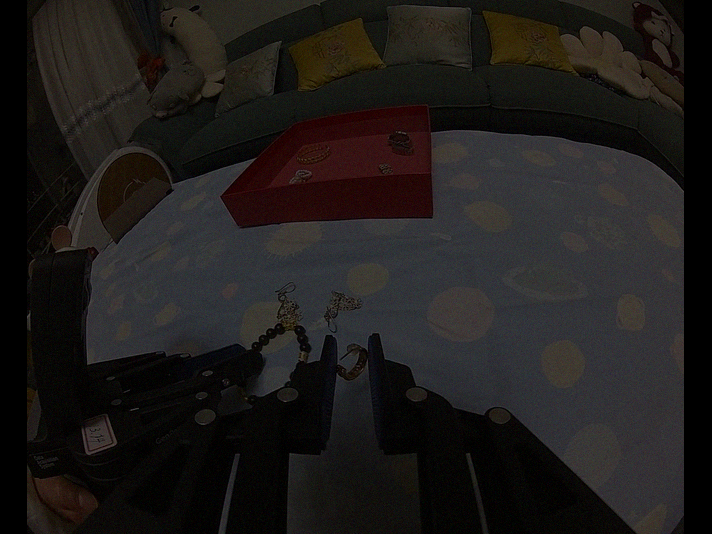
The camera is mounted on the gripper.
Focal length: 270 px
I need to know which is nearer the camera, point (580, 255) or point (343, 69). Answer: point (580, 255)
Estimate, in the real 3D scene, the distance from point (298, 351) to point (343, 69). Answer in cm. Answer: 126
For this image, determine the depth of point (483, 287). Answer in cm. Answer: 19
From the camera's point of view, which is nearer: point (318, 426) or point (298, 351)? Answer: point (318, 426)
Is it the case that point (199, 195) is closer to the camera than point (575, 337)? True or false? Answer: false
